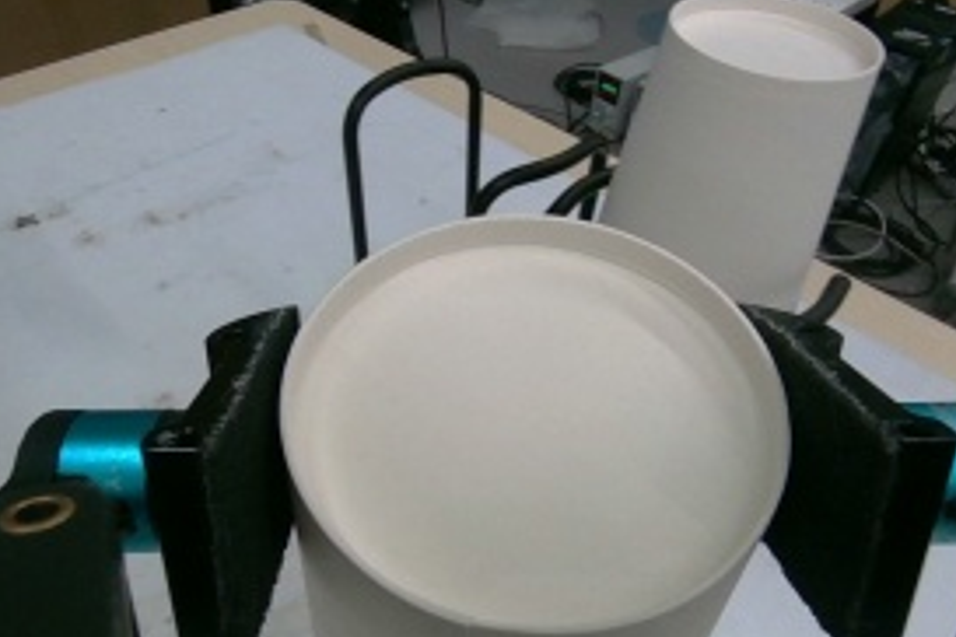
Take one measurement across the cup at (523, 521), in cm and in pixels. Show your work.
Physical size ≈ 4.8 cm
Edge pixels: (302, 521), (768, 521)
Size in pixels = 768 - 302 = 466 px
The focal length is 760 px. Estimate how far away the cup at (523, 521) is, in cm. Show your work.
Distance from the camera = focal length * physical size / size in pixels = 760 * 4.8 / 466 = 7.8 cm
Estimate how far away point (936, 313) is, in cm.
146.4
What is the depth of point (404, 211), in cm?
46.6
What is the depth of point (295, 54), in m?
0.603
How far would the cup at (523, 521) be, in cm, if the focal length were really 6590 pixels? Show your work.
Distance from the camera = focal length * physical size / size in pixels = 6590 * 4.8 / 466 = 67.9 cm
